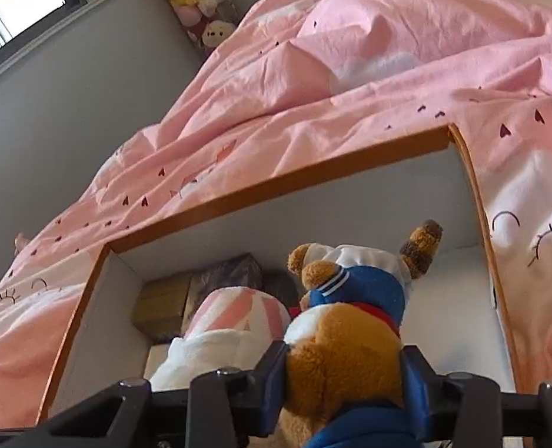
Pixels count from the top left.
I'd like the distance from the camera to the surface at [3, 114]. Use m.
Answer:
1.29
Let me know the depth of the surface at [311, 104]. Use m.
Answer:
0.59
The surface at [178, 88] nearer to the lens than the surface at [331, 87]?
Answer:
no
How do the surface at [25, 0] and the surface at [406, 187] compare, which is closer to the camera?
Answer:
surface at [406, 187]
